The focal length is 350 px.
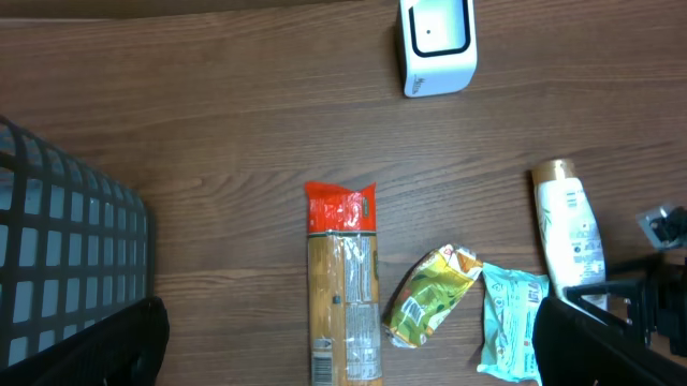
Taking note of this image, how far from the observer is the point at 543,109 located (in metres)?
0.481

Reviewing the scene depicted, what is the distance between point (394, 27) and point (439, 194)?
0.837ft

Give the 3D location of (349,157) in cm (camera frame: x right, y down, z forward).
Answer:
(0.6, -5.0, 47.1)

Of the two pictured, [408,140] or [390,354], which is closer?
[390,354]

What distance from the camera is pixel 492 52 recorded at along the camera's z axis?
1.636ft

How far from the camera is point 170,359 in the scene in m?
0.424

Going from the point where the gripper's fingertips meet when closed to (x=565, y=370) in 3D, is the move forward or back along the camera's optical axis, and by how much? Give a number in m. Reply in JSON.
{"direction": "back", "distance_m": 0.019}

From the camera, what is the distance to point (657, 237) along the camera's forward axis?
330mm

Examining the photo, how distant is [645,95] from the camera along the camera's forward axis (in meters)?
0.482

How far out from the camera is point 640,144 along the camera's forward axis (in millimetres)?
469

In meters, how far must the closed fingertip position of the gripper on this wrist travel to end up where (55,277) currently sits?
0.278

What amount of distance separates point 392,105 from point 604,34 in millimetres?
331

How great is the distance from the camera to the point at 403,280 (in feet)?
1.440

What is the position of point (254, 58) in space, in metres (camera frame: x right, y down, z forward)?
(-0.130, -0.196, 0.502)

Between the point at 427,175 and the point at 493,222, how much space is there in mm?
104

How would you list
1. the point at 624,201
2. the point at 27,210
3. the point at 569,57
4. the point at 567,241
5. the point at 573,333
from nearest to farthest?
the point at 573,333 < the point at 27,210 < the point at 567,241 < the point at 624,201 < the point at 569,57

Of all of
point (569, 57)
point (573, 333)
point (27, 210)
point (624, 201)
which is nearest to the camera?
point (573, 333)

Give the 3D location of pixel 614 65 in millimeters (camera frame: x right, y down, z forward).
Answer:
(385, -183, 492)

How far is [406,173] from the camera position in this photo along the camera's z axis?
1.527 ft

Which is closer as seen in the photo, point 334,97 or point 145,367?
point 145,367

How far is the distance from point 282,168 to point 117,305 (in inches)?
9.40

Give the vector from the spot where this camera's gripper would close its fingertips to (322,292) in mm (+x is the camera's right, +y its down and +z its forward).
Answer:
(-25, 81, 313)

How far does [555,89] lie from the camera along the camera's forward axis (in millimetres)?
486

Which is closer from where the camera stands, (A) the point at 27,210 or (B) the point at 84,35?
(A) the point at 27,210

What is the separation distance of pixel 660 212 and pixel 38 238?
20.93 inches

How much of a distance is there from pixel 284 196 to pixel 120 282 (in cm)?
20.4

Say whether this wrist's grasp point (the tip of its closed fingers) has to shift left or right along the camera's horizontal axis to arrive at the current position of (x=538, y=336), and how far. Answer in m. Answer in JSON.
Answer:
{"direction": "right", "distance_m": 0.050}
